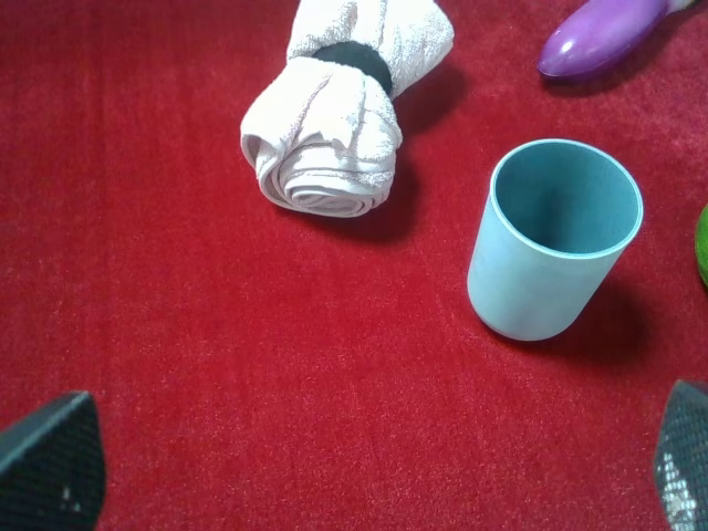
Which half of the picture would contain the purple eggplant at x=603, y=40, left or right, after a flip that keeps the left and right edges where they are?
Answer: right
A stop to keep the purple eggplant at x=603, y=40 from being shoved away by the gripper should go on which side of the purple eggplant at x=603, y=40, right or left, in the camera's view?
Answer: right
